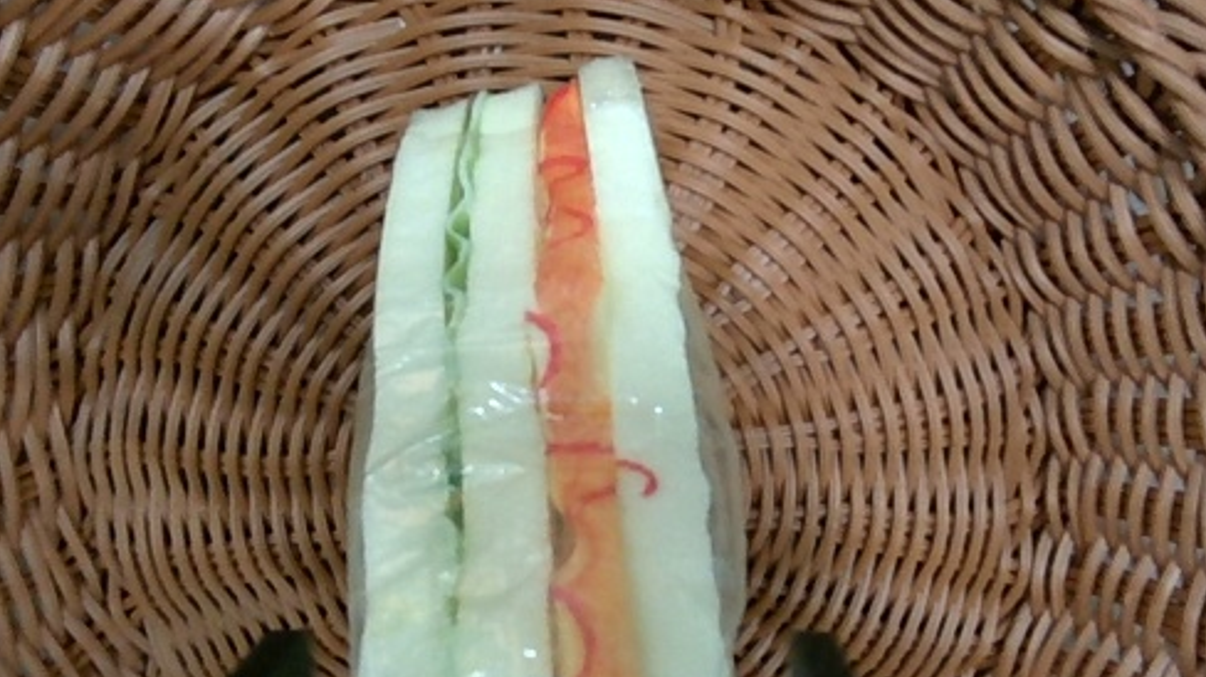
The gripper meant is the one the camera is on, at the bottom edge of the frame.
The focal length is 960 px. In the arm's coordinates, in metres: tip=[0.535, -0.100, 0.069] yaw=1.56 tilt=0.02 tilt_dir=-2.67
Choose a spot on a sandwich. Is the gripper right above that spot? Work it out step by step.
Sandwich: pixel (535, 542)
Where the gripper would land: (558, 660)
Offset right in the image ≈ 0.000 m
Offset up in the image ≈ 0.032 m
Image right, in the arm's axes = (cos(yaw), sin(yaw)) = (cos(1.56), sin(1.56)) = (0.011, 1.000)
Image up, in the arm's axes = (-sin(yaw), cos(yaw)) = (-1.000, 0.011)
Move = offset right × image right + offset up × image up = 0.000 × (0.011, 1.000) + 0.032 × (-1.000, 0.011) = (-0.032, 0.000) m
New position = tip + move = (0.535, -0.100) + (-0.032, 0.000) = (0.503, -0.100) m
Distance to move = √((-0.032)² + 0.000²) = 0.032 m
Lined up (within 0.02 m)? 0.032 ≥ 0.02, so no
